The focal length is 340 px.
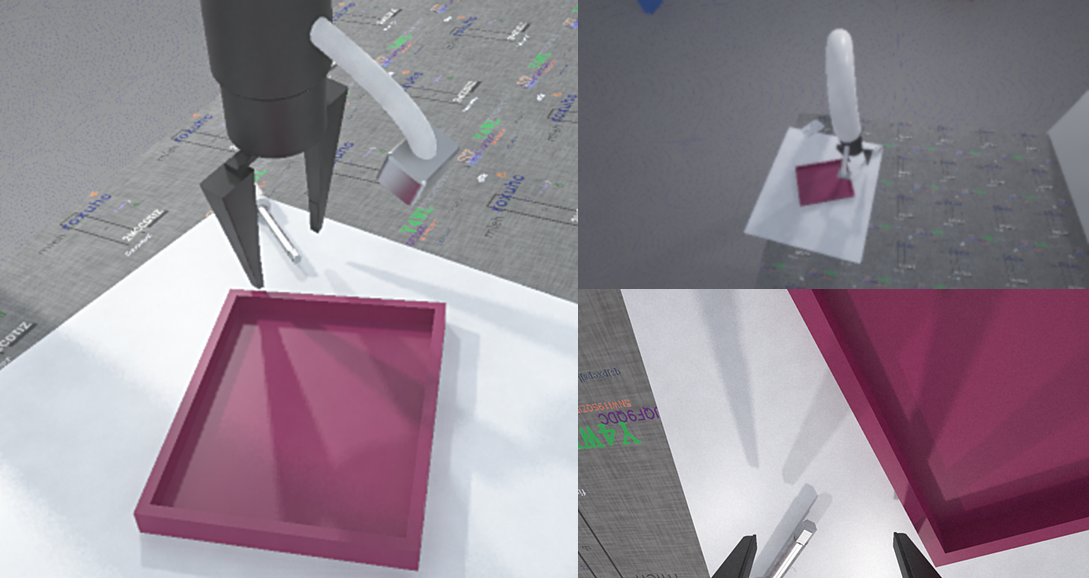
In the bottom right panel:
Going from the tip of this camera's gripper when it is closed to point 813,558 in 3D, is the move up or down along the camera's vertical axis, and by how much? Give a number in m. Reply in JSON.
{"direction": "down", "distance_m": 0.020}

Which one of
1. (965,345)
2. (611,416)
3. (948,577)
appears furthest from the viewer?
(948,577)

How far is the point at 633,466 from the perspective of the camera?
17.7 centimetres

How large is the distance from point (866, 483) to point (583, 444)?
0.471 ft

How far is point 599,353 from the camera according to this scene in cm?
14.9

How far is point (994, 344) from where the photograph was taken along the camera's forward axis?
4.86 inches

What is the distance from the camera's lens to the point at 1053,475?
145 millimetres

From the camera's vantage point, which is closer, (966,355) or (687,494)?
(966,355)

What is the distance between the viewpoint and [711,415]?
6.10 inches

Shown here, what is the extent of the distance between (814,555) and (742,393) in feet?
0.325

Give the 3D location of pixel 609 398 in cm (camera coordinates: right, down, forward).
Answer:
(-10.4, -1.6, 15.9)

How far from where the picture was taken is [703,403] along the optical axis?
152 mm

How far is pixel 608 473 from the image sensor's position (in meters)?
0.181

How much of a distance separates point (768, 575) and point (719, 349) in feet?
0.392

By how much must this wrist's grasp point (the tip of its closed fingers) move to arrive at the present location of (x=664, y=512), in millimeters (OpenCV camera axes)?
(-89, -6, 30)

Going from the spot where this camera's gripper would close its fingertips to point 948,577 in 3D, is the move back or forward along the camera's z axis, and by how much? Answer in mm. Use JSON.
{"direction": "forward", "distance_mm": 26}

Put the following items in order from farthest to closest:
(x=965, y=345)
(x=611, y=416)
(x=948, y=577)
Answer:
1. (x=948, y=577)
2. (x=611, y=416)
3. (x=965, y=345)

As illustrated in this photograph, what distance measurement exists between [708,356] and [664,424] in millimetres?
43

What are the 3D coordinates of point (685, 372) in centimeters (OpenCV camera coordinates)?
(-6.3, -2.6, 14.6)

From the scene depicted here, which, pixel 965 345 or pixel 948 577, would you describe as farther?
pixel 948 577

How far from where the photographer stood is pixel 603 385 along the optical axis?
15.6cm

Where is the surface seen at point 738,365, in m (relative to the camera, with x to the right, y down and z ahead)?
(-0.039, -0.028, 0.142)

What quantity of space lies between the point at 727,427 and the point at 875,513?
0.083 meters

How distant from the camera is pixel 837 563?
7.51 inches

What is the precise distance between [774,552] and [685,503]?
55mm

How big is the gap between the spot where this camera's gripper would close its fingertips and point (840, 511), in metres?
0.018
